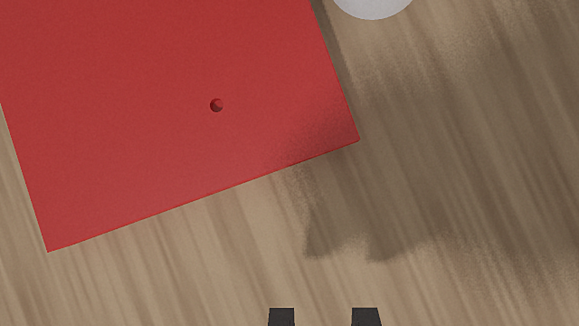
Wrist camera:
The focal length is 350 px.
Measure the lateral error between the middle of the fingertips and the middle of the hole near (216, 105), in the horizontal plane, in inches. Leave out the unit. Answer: 3.0
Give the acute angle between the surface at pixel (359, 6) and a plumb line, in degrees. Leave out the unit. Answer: 4
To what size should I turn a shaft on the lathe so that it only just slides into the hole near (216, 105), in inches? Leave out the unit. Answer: 0.2
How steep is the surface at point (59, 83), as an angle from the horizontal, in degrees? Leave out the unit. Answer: 0
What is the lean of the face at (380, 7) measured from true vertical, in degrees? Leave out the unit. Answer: 4
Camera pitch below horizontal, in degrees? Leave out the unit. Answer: 83
